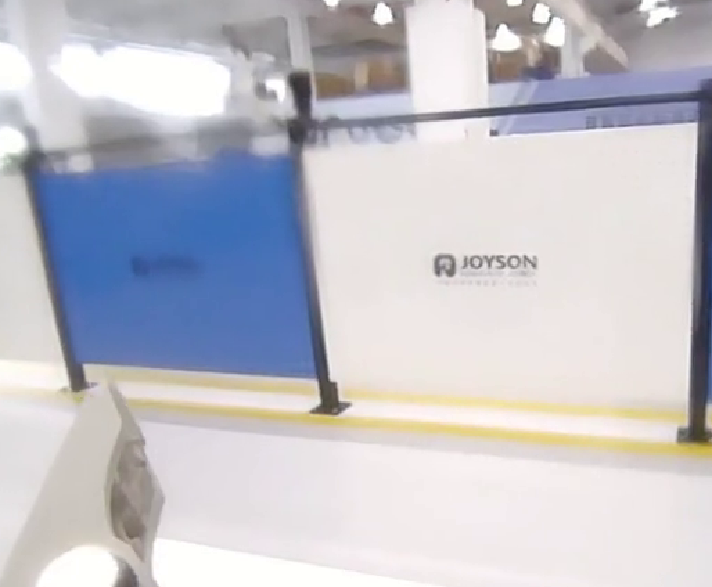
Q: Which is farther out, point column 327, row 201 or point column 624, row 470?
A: The farther one is point column 327, row 201.
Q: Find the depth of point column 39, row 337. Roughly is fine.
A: Point column 39, row 337 sits about 3.2 m away.
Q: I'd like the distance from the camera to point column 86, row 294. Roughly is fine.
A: 3.1 m from the camera.
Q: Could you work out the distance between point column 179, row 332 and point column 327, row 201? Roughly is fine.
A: Close to 0.9 m.
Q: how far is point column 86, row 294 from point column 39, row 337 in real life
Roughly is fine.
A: Straight line: 0.3 m.
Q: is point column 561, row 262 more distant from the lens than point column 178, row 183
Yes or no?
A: No
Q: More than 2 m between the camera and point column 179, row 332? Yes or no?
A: Yes
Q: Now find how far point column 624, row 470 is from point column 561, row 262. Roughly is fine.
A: Close to 0.7 m.
